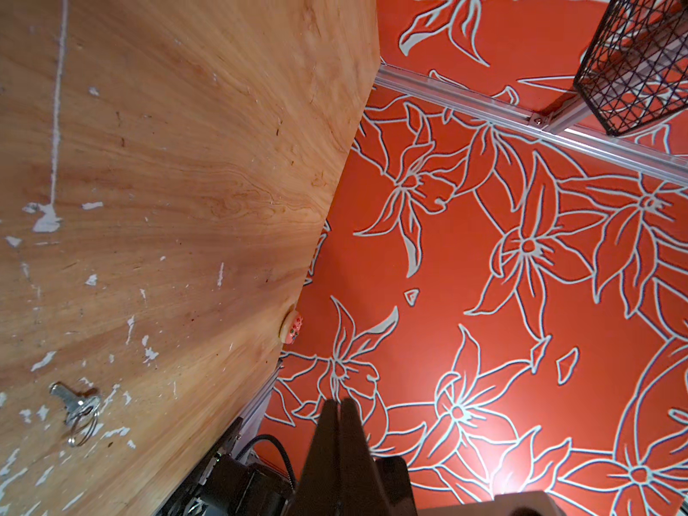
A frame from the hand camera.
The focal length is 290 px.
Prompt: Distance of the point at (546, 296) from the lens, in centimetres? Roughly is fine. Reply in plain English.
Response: Relative to the camera, the point at (546, 296) sits at a depth of 67cm.

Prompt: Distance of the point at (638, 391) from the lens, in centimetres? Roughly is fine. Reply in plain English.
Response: Relative to the camera, the point at (638, 391) sits at a depth of 66cm.

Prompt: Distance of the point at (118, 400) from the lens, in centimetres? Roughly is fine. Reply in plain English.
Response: Relative to the camera, the point at (118, 400) sits at a depth of 22cm.

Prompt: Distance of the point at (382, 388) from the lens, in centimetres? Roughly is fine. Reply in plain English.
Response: Relative to the camera, the point at (382, 388) sits at a depth of 75cm.

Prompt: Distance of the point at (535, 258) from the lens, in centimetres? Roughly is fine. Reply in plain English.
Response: Relative to the camera, the point at (535, 258) sits at a depth of 67cm.

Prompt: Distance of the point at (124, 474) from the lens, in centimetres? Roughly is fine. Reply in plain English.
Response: Relative to the camera, the point at (124, 474) sits at a depth of 27cm.

